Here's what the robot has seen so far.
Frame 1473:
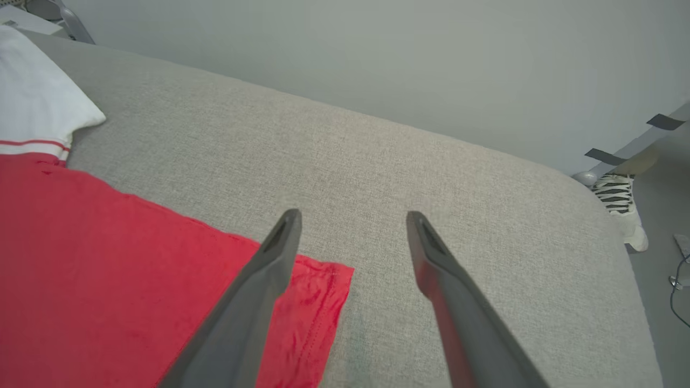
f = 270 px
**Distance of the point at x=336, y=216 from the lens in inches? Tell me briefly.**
About 9.4 inches from the camera.

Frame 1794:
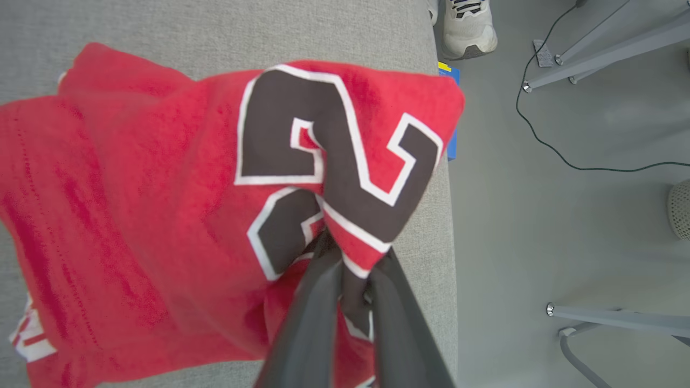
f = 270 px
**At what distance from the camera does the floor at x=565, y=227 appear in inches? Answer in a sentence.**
That's 37.1 inches.

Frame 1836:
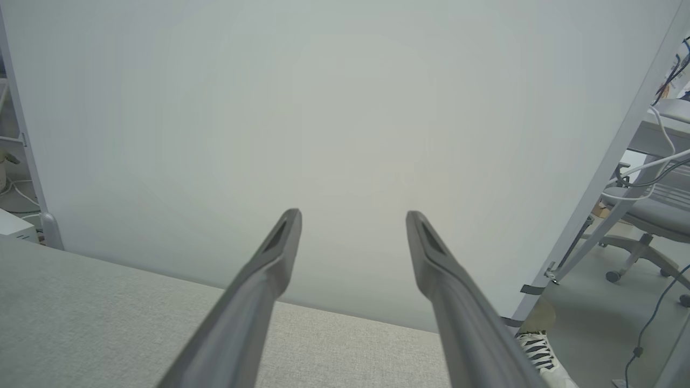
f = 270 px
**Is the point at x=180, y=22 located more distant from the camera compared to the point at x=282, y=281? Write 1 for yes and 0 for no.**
1

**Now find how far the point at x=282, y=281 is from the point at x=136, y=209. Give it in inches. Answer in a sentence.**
It's about 27.1 inches.

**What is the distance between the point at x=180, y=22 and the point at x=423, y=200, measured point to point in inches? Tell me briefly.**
Best guess: 20.9 inches.

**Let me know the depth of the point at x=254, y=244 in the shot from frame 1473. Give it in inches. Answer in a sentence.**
Its depth is about 8.2 inches.

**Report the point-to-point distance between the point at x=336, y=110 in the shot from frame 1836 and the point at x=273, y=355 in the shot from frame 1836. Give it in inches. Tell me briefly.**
About 14.8 inches apart.

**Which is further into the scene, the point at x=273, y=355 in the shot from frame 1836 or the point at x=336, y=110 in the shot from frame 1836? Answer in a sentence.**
The point at x=336, y=110 in the shot from frame 1836 is the more distant one.

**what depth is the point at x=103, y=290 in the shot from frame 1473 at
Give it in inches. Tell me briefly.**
Estimated at 7.1 inches.

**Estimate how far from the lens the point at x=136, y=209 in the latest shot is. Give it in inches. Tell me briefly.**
Close to 23.6 inches.

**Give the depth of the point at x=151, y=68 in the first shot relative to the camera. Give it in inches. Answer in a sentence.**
It's roughly 12.7 inches from the lens.

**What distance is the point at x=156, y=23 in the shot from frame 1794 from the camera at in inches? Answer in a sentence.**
I'd say 6.9 inches.

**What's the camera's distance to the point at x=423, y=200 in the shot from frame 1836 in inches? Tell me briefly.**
Looks like 19.4 inches.

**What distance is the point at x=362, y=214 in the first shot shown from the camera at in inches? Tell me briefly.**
9.6 inches or so.

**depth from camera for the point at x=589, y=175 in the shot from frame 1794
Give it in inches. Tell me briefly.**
Around 39.5 inches.

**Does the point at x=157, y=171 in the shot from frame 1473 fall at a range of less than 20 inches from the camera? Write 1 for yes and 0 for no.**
1

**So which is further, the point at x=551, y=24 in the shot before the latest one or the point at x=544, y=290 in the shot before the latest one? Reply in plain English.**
The point at x=551, y=24 in the shot before the latest one.

